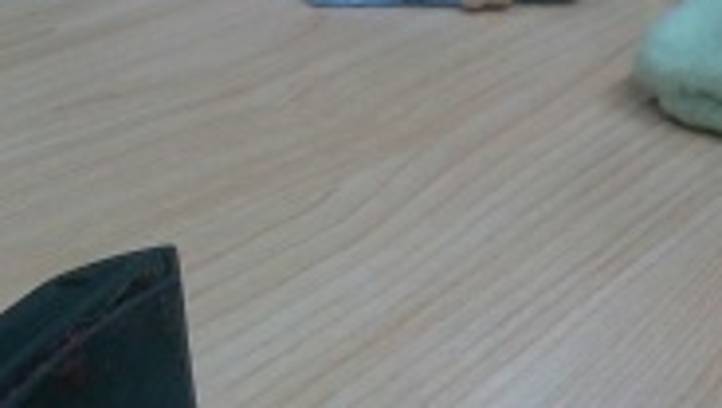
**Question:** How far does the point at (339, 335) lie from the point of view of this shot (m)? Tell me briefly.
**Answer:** The camera sees the point at (339, 335) at a depth of 0.184 m.

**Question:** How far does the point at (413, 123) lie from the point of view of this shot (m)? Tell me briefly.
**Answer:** The camera sees the point at (413, 123) at a depth of 0.255 m.

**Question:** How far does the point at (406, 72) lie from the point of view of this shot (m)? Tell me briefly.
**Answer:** The camera sees the point at (406, 72) at a depth of 0.283 m.

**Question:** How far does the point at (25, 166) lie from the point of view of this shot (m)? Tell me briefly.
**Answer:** The camera sees the point at (25, 166) at a depth of 0.254 m.

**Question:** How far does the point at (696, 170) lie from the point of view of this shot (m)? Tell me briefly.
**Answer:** The camera sees the point at (696, 170) at a depth of 0.222 m.

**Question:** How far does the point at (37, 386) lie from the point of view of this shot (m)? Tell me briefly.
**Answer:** The camera sees the point at (37, 386) at a depth of 0.071 m.

